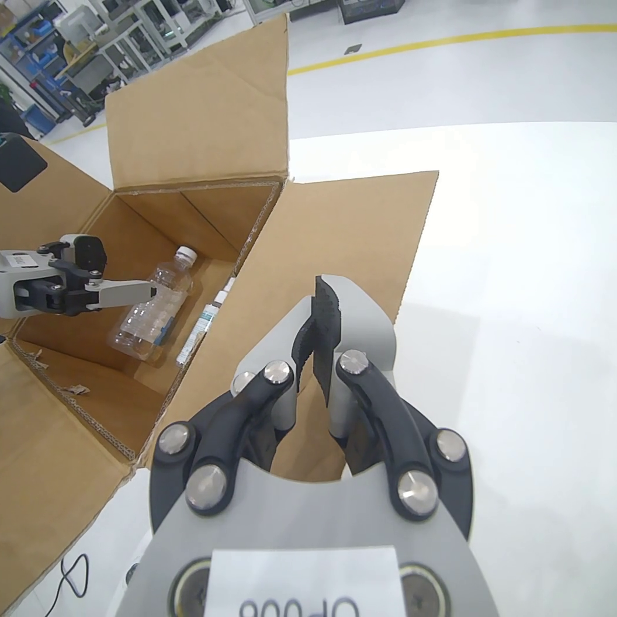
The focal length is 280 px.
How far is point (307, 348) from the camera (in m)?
0.107
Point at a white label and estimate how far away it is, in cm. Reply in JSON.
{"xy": [340, 581], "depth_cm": 4.4}
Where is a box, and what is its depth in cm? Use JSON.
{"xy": [197, 135], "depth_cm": 27.1}
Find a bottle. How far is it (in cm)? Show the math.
Position in the image: (143, 330)
Edge pixels: (126, 354), (195, 253)
Size in the image = sqrt((195 - 126)^2 + (354 - 253)^2) = 122 px
Real size ≈ 17.7 cm
Distance from the camera = focal length * real size / size in the image = 280 * 17.7 / 122 = 40.6 cm
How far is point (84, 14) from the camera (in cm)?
325.0
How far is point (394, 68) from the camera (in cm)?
167.4
